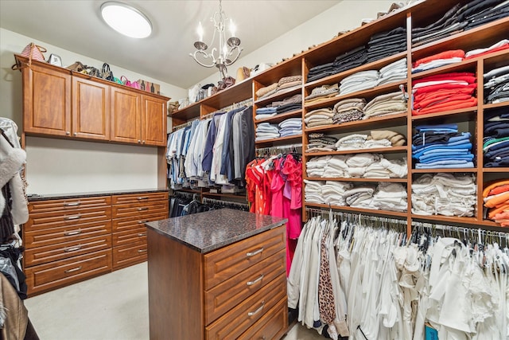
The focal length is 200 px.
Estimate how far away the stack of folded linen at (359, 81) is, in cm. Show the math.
Opposite edges: (339, 86), (379, 76)
Actual size ≈ 32.2 cm
Size in the image = √((379 - 339)² + (86 - 76)²) = 41 px
Distance from the camera = focal length × actual size / size in the image = 200 × 32.2 / 41 = 157.1 cm
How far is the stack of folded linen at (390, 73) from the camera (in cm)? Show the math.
Opposite edges: (377, 84), (406, 58)
Actual size ≈ 27.3 cm
Size in the image = √((406 - 377)² + (84 - 58)²) = 39 px
Distance from the camera = focal length × actual size / size in the image = 200 × 27.3 / 39 = 140.0 cm
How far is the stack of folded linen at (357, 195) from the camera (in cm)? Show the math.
Opposite edges: (342, 197), (373, 197)
Actual size ≈ 23.9 cm
Size in the image = 373 - 342 = 31 px
Distance from the camera = focal length × actual size / size in the image = 200 × 23.9 / 31 = 154.2 cm
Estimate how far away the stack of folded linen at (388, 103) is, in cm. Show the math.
Opposite edges: (363, 109), (407, 100)
Actual size ≈ 32.3 cm
Size in the image = √((407 - 363)² + (109 - 100)²) = 45 px
Distance from the camera = focal length × actual size / size in the image = 200 × 32.3 / 45 = 143.6 cm
